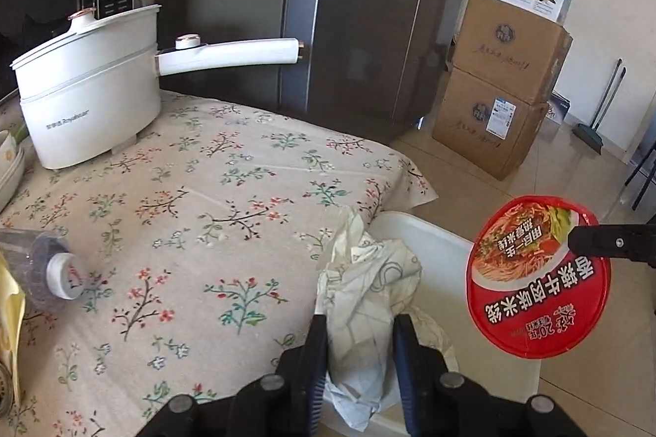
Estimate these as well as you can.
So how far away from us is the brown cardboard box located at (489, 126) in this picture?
Maybe 90.4 cm.

